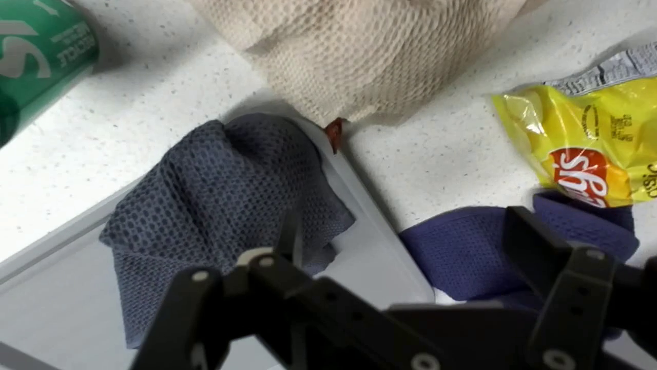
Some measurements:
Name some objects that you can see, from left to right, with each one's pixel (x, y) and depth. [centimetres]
1. green soda can: [47, 47], 18.2 cm
2. dark gray cloth: [222, 192], 22.9 cm
3. gray plastic tray: [371, 261], 36.3 cm
4. navy blue cloth: [459, 252], 35.0 cm
5. yellow chip bag: [591, 136], 24.2 cm

